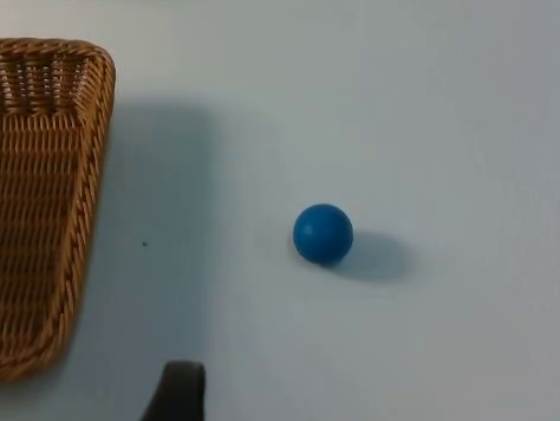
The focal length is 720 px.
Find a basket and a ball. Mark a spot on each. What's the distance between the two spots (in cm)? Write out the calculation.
Basket: pixel (91, 175), depth ≈ 50.3 cm
Ball: pixel (321, 234), depth ≈ 50.0 cm
Gap across the image ≈ 16.6 cm
Depth gap = 50.3 - 50.0 = 0.3 cm
Straight-line distance = √(gap across the image² + depth gap²) = √(16.6² + 0.3²) = 16.6 cm
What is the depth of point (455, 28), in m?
0.662
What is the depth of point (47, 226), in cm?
54.5
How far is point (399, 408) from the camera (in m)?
0.460
